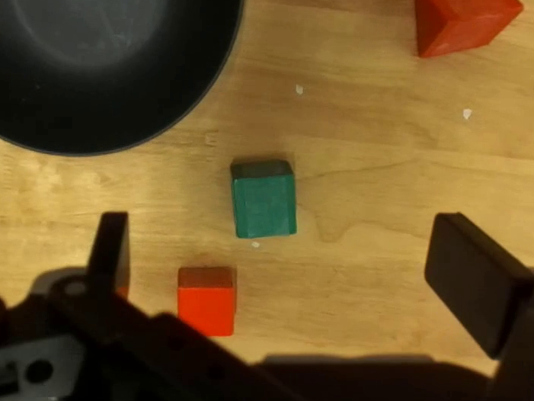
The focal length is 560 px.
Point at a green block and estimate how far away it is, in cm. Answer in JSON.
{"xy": [264, 197], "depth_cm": 33.7}
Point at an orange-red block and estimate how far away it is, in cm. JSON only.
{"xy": [468, 5], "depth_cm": 29.4}
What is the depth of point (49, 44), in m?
0.33
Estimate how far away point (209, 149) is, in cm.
35.8
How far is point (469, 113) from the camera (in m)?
0.35
